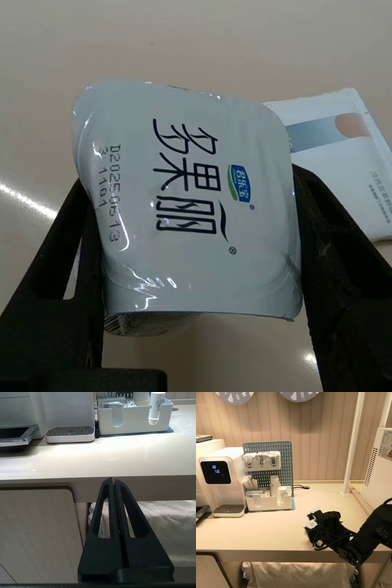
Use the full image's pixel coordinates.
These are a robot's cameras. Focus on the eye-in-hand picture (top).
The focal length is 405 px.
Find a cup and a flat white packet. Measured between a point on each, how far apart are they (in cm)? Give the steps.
Cup: pixel (187, 204), depth ≈ 9.8 cm
Flat white packet: pixel (357, 167), depth ≈ 22.2 cm
Gap across the image ≈ 10.2 cm
Depth gap = 22.2 - 9.8 = 12.4 cm
Straight-line distance = sqrt(gap across the image^2 + depth gap^2) = sqrt(10.2^2 + 12.4^2) = 16.1 cm
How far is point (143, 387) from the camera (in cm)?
6.4
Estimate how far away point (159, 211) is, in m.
0.096
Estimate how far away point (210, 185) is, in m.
0.102
